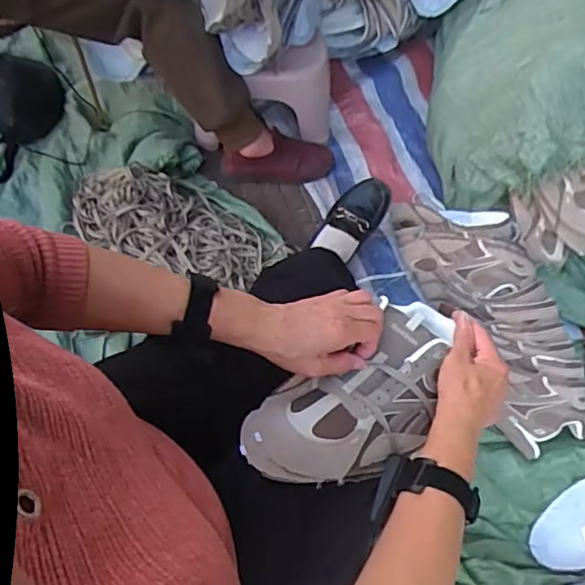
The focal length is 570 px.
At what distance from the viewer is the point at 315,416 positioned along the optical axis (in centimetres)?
53.4

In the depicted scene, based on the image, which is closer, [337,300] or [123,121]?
[337,300]

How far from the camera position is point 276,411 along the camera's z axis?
53.9cm

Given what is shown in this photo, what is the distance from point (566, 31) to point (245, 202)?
650 millimetres

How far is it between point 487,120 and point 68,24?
725 mm

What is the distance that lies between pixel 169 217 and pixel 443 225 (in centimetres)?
50.3

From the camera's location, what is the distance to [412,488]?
0.47m

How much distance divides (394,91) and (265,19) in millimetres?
492

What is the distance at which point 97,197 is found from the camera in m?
1.05

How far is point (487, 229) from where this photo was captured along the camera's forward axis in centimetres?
97.0

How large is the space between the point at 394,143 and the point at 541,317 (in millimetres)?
529

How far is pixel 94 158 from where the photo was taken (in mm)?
1118

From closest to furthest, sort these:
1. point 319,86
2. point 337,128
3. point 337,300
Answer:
1. point 337,300
2. point 319,86
3. point 337,128

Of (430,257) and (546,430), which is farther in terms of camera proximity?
(430,257)

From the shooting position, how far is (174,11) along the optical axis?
0.90 metres

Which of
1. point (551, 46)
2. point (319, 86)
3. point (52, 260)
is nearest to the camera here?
point (52, 260)

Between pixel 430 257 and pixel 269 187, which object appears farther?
pixel 269 187

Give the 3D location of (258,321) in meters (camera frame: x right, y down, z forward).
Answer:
(-0.031, 0.026, 0.516)

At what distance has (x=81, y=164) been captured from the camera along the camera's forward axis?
1123 millimetres

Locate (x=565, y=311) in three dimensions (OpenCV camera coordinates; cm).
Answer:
(50.7, 3.5, 105.6)

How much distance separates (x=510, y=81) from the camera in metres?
1.03

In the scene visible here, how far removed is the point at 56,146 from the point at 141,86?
208 mm

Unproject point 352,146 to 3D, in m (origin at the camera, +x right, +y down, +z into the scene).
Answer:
(0.131, -0.318, 1.249)
